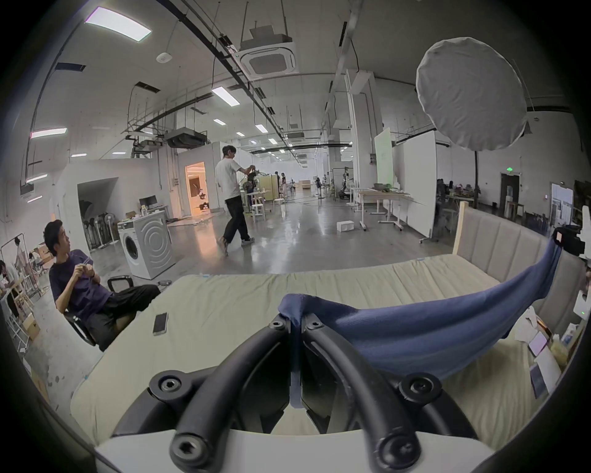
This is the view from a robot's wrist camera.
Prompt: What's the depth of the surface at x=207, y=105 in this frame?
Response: ~4841 mm

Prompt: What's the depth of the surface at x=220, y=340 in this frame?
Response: ~564 mm

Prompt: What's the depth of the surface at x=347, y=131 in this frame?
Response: ~6327 mm

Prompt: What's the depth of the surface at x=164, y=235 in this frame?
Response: ~2053 mm

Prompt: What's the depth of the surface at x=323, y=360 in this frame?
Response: ~67 mm

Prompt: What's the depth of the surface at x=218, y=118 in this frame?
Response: ~5689 mm

